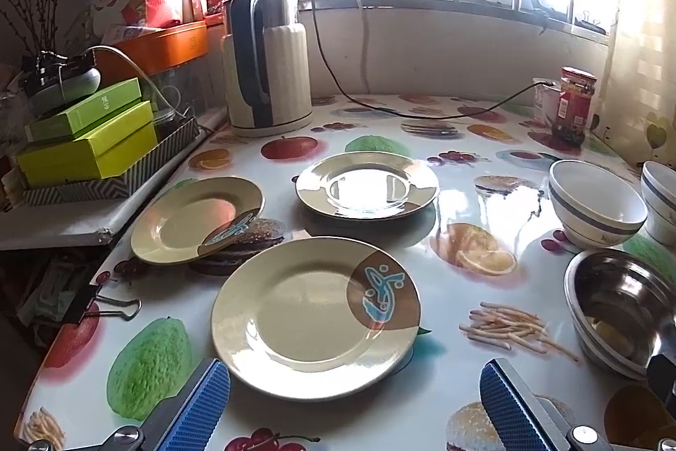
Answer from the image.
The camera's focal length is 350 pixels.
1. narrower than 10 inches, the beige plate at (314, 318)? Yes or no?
yes
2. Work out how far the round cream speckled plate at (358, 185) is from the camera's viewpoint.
around 14.6 inches
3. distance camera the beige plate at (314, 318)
around 9.8 inches
